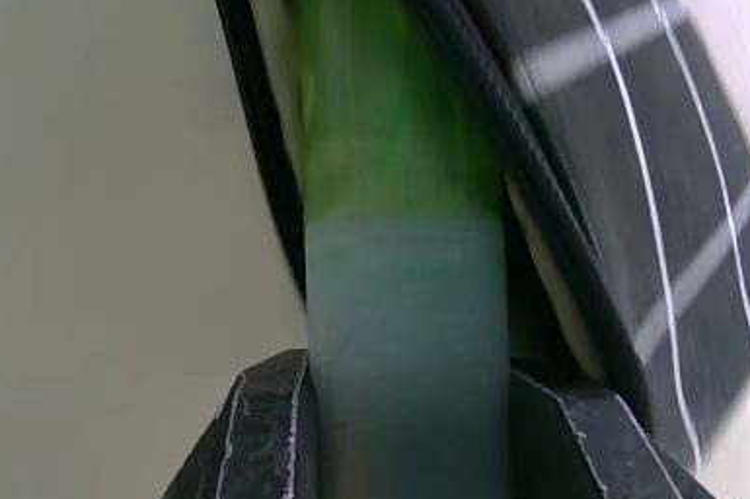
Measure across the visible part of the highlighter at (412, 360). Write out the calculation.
True size ~ 2.2 cm
Edge pixels: (313, 365), (509, 357)
Size in pixels = sqrt((509 - 313)**2 + (365 - 357)**2) = 196 px
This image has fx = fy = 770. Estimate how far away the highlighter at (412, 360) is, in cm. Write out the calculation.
Distance = focal length * true size / size in pixels = 770 * 2.2 / 196 = 8.6 cm
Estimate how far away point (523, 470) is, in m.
0.084
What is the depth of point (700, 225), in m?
0.129
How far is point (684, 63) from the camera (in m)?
0.153
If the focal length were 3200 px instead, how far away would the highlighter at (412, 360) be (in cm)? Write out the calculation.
Distance = focal length * true size / size in pixels = 3200 * 2.2 / 196 = 35.9 cm
